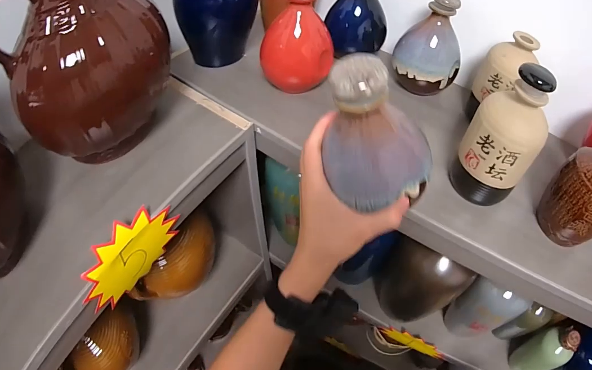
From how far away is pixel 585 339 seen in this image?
1.494 feet

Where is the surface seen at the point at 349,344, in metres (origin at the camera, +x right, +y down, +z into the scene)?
(0.152, 0.527, 1.045)

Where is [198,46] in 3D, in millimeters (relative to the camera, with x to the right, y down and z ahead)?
(-171, -222, 528)

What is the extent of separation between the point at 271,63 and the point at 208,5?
0.450 feet

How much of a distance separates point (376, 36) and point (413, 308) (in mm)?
499

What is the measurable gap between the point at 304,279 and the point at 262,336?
73 mm

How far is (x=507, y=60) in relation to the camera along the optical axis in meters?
0.374

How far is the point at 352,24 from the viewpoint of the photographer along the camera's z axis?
520mm

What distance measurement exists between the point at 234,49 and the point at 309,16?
172mm

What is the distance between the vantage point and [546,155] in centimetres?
41.3

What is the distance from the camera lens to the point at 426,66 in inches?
18.17

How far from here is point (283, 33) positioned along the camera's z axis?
448mm

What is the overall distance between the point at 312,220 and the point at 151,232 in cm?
20.3

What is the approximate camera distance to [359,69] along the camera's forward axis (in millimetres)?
236

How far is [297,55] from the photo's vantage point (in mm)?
459

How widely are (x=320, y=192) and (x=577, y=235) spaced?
0.310 m

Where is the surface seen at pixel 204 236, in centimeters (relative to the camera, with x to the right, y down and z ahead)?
(-17.5, 9.7, 63.7)

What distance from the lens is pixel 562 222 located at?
1.023 feet
